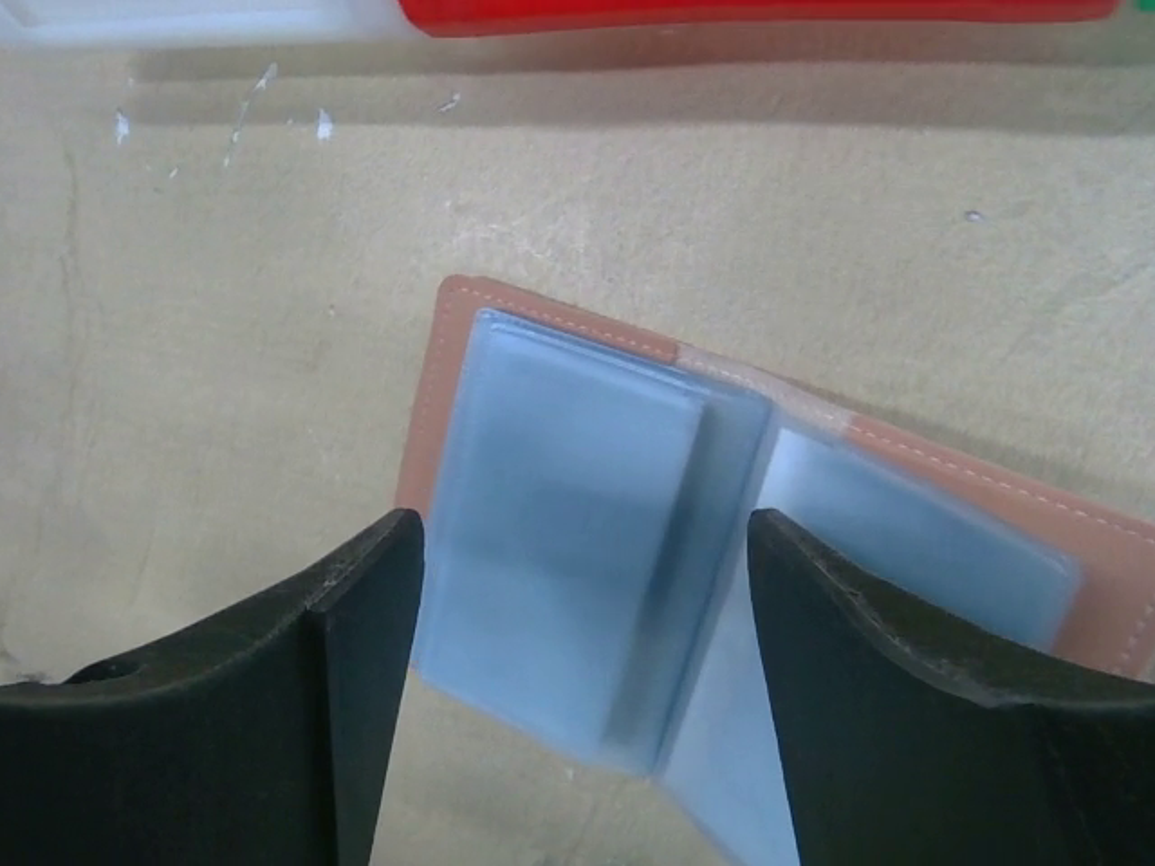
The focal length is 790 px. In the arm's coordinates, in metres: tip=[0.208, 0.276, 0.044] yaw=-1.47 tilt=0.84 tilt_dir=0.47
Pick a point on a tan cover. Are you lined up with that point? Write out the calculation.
Tan cover: at (1137, 558)
Where the gripper would land if it went straight down: (625, 502)
Gap right in the image ≈ 0.099 m
Gap up in the image ≈ -0.006 m
Image right, in the arm's axes = (cos(yaw), sin(yaw)) = (cos(-1.47), sin(-1.47)) = (0.101, -0.995)
Image up, in the arm's axes = (-sin(yaw), cos(yaw)) = (0.995, 0.101)
Move = gap right * image right + gap up * image up = 0.099 * (0.101, -0.995) + (-0.006) * (0.995, 0.101) = (0.004, -0.099) m
Target = tip + move = (0.208, 0.276) + (0.004, -0.099) = (0.212, 0.177) m
Length of the move = sqrt(0.004^2 + (-0.099)^2) = 0.099 m
Lined up (within 0.02 m)? 0.099 >= 0.02, so no
